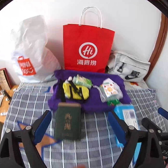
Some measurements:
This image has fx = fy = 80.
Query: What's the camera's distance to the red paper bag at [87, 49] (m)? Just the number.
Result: 0.343
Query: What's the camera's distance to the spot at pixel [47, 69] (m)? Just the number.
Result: 0.327
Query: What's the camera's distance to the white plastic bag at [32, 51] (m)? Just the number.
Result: 0.233
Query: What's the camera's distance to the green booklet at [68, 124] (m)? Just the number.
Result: 0.205
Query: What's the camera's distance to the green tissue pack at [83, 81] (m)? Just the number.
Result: 0.353
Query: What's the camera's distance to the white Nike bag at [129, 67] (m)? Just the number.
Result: 0.413
